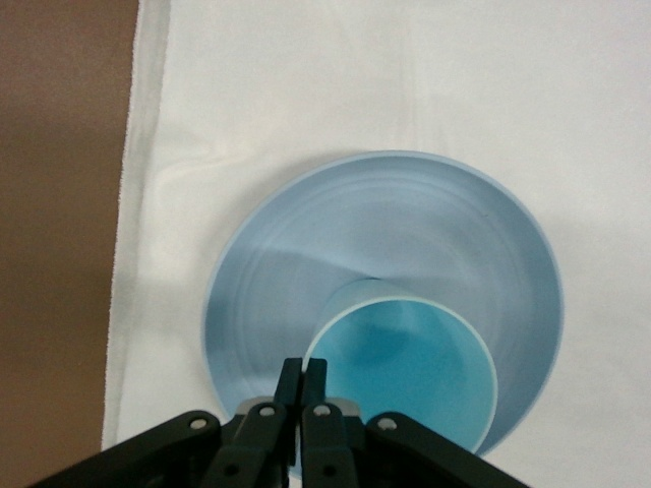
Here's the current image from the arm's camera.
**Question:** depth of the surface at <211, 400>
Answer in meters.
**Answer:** About 0.236 m from the camera.

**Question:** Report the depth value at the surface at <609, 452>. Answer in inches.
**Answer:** I'd estimate 10.8 in.

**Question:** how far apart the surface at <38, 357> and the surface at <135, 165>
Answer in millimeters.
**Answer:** It comes to 125 mm.

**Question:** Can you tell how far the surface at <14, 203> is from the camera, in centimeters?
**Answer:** Approximately 20.2 cm.

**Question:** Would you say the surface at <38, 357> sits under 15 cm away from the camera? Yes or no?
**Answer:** no

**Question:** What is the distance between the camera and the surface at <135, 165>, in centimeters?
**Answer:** It's 20.2 cm away.

